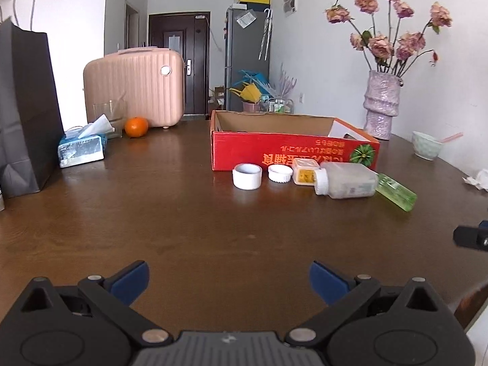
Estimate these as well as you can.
The large translucent white bottle @ (346, 184) would end up on which side, left or right, if the picture were turned through 180°? left
If the large translucent white bottle @ (346, 184) drifted to the right in the image, would it gain clearance from the white tape roll? yes
Suppose a caption reads 'the green bottle @ (395, 195) appears on the right side of the white lid'. Is the caption in error? no
In the picture, is moving to the green bottle @ (395, 195) from the centre a move towards or away from the left edge? away from
